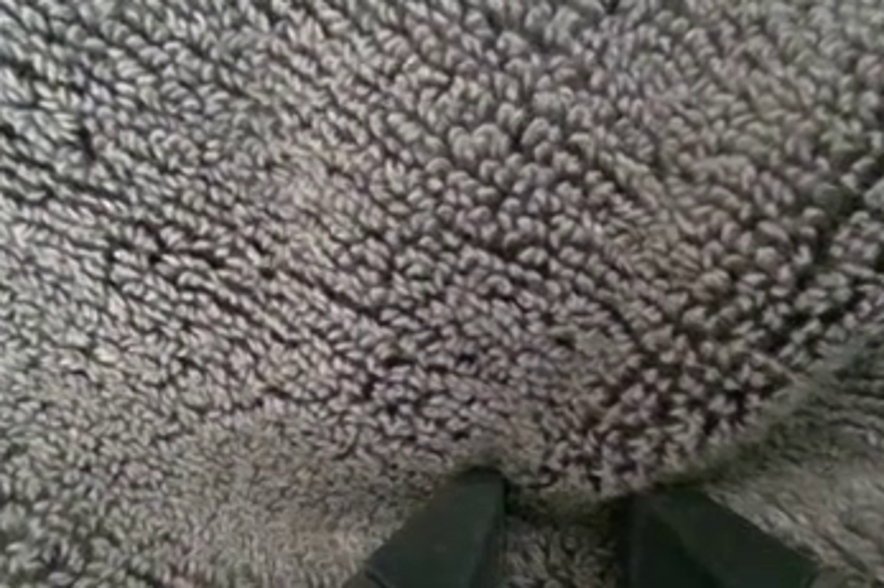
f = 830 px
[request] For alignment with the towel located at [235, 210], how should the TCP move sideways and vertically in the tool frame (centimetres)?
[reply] Left 4.0 cm, up 3.9 cm
